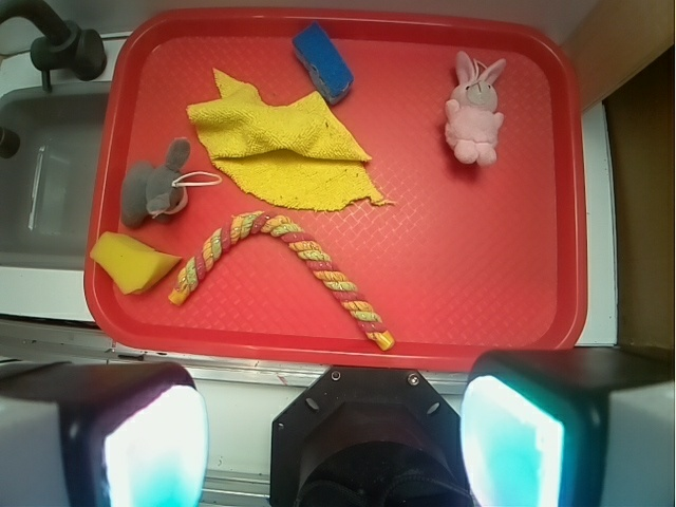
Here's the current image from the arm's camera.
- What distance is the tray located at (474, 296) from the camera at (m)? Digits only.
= 0.293
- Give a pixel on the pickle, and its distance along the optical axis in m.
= not visible
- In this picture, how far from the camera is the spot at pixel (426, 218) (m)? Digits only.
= 0.300
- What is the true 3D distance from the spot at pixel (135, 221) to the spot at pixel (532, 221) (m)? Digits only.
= 0.346
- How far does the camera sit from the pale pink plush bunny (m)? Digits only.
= 0.287
